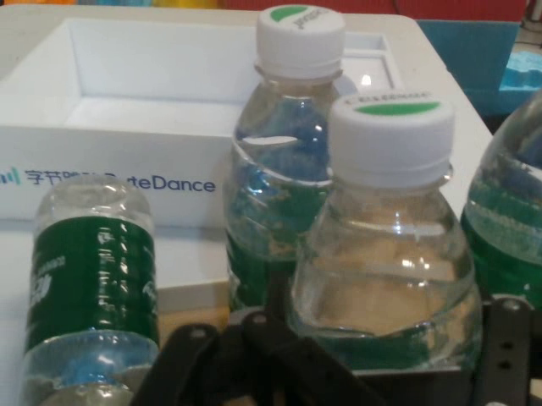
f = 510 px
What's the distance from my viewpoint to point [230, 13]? 737 millimetres
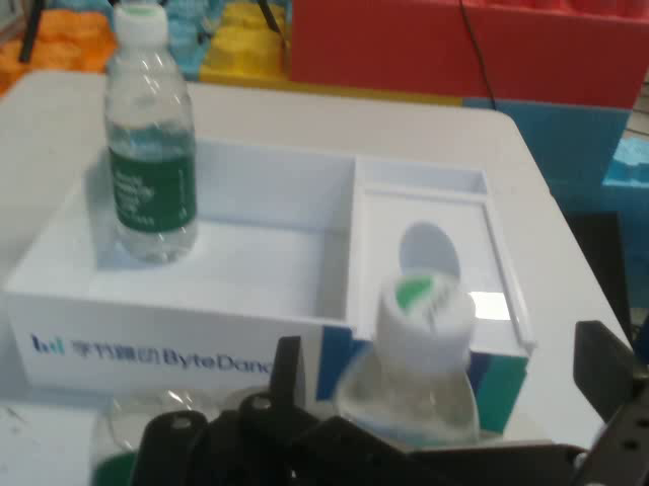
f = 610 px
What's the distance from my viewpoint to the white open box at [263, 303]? 462 millimetres
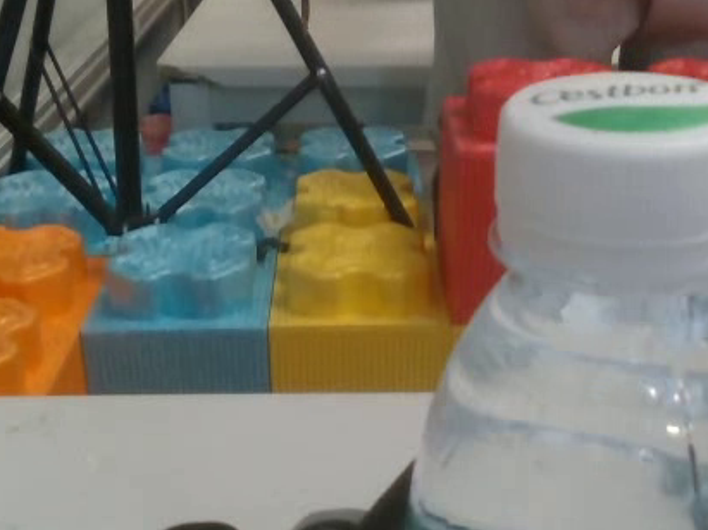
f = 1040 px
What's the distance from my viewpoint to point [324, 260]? 872 millimetres
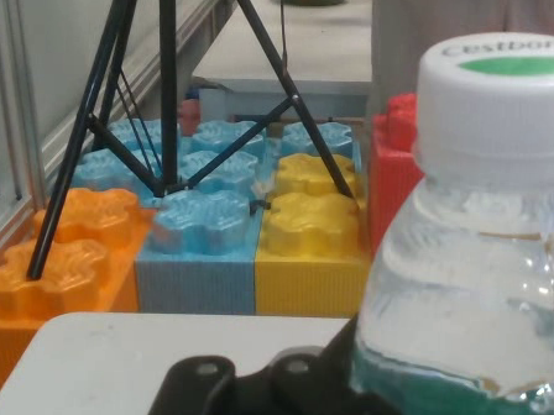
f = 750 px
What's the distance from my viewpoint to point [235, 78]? 1373 millimetres
